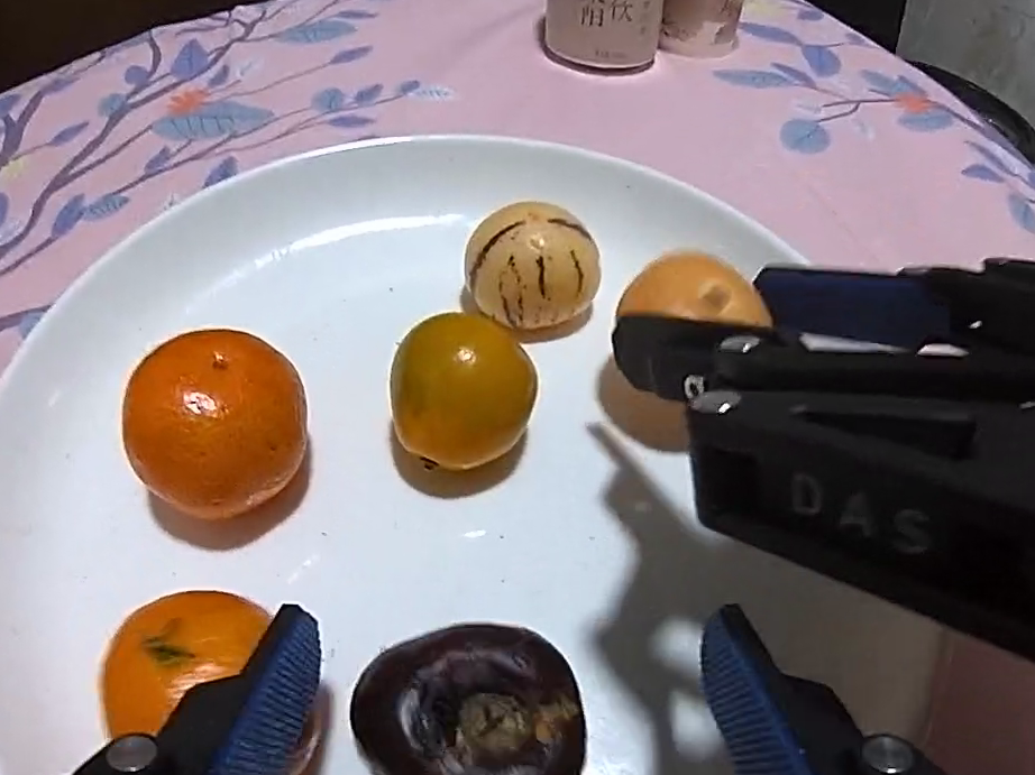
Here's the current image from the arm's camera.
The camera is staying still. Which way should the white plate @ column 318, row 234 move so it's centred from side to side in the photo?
Right

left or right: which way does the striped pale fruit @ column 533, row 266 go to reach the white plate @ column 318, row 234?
Left

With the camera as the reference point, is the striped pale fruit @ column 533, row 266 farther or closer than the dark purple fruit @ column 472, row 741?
Farther

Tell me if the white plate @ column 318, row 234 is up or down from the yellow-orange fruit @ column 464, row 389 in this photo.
Up

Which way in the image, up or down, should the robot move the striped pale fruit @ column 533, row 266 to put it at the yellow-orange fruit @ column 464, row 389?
Down

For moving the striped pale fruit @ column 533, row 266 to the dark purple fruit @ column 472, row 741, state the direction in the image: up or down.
Down

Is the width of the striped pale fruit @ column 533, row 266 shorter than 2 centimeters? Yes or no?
No

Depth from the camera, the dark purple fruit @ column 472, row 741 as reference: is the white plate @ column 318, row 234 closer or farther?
Farther

